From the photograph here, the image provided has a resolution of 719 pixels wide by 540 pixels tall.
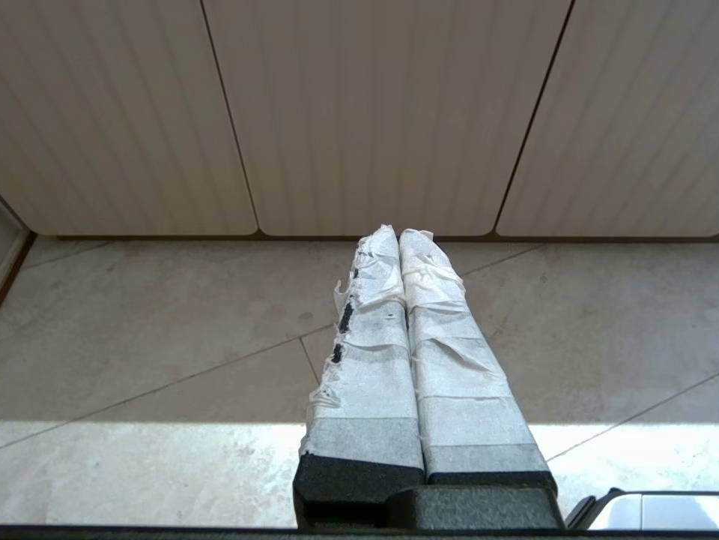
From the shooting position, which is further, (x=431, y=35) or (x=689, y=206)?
(x=689, y=206)

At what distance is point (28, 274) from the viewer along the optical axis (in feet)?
3.009

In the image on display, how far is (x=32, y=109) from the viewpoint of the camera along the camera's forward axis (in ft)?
2.219

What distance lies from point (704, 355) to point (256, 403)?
0.756m

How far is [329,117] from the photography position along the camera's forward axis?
2.263 feet

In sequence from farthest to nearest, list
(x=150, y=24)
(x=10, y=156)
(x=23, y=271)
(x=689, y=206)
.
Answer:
(x=23, y=271) > (x=689, y=206) > (x=10, y=156) > (x=150, y=24)

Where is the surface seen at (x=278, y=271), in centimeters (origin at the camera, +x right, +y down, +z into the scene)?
(-15.3, 0.4, 92.4)

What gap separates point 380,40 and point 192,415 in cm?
61.0

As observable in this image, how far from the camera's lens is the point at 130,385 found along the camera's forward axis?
0.790 metres

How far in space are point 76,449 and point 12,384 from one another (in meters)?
0.175

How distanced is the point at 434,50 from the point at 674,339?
64.3 cm

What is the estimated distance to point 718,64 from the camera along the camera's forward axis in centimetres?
62.1

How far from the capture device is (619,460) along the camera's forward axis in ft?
2.352

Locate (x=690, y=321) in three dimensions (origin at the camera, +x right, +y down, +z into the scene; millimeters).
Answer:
(591, 92, 857)

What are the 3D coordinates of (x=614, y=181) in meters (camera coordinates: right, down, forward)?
(0.418, -0.145, 0.793)

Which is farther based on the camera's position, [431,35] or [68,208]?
[68,208]

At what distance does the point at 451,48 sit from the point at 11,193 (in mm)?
753

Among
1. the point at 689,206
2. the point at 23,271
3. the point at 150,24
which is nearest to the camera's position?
the point at 150,24

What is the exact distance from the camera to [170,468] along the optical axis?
714 millimetres

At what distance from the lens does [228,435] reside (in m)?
0.744

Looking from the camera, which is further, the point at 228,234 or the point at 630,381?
the point at 228,234

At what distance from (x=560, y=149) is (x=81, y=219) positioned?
2.705ft

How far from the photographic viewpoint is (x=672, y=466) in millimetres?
710
